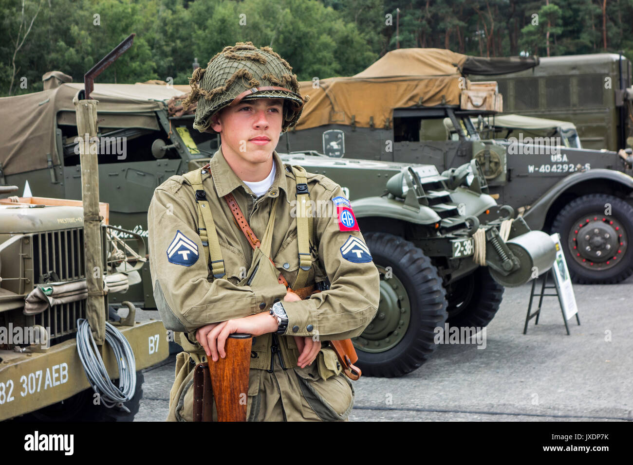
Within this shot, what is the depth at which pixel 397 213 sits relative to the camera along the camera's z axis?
18.6 feet

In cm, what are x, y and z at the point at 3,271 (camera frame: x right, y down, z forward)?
(-141, 18, 353)

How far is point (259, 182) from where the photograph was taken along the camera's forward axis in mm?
2107

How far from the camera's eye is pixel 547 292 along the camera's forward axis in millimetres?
9297

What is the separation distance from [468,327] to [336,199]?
4806 millimetres

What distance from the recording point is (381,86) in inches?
368

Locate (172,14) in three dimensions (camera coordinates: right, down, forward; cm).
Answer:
(-428, -646, 2323)

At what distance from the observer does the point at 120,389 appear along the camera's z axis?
12.1 feet

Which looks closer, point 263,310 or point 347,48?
point 263,310

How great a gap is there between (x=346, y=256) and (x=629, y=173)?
9430mm

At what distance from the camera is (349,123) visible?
9391 millimetres

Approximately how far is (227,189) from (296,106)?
0.31 meters

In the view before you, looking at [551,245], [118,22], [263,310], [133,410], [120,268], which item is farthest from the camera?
[118,22]

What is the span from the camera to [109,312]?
4293 mm

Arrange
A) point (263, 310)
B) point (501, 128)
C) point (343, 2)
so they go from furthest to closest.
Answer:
1. point (343, 2)
2. point (501, 128)
3. point (263, 310)

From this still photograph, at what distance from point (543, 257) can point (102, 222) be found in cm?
341

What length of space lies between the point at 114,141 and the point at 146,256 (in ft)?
5.90

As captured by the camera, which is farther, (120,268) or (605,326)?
(605,326)

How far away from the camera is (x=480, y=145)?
30.1 ft

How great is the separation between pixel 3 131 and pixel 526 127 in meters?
10.0

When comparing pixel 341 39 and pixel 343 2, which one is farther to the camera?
pixel 343 2

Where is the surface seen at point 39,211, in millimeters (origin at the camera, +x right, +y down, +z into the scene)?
(-1295, -97, 3670)

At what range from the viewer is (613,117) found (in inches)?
609
